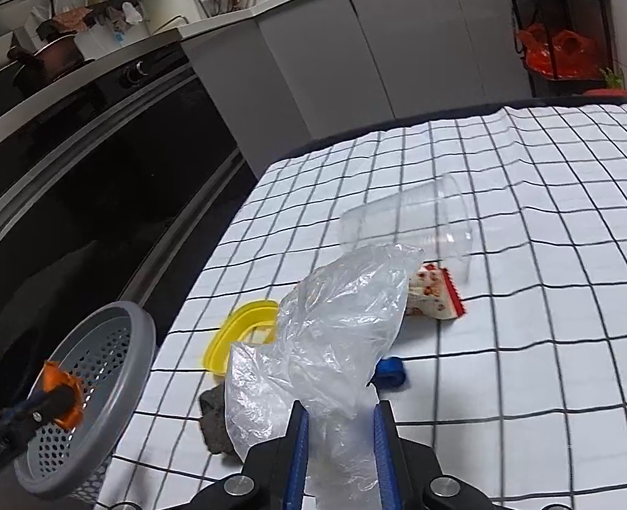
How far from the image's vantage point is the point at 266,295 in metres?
0.353

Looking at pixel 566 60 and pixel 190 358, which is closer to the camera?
pixel 190 358

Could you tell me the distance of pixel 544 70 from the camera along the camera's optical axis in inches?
32.31

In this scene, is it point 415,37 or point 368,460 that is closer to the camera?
point 368,460

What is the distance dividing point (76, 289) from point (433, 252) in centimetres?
56.1

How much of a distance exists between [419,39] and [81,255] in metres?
1.213

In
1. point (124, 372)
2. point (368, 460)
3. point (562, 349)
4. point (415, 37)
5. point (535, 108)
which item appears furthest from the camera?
point (415, 37)

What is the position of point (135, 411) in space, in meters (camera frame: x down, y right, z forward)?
(0.137, -0.169, 0.301)

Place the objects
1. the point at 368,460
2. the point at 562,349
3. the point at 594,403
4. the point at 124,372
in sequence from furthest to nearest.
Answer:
the point at 124,372
the point at 562,349
the point at 594,403
the point at 368,460

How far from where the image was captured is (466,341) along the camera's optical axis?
0.224 meters

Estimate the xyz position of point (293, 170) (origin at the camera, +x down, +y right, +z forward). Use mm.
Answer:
(-129, -31, 567)

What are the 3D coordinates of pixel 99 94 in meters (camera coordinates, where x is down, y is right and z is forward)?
(-0.346, -0.431, 0.630)

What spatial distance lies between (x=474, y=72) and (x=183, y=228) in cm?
109.6

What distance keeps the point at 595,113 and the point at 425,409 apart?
488mm

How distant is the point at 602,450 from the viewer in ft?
0.434

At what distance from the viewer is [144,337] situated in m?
0.356

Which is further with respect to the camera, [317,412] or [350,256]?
[350,256]

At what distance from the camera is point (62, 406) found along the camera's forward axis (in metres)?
0.191

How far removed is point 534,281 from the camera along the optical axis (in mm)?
234

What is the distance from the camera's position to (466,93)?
1.219m

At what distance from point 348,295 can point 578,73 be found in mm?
1055

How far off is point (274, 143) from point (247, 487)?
1264 mm

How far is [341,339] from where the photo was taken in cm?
12.5
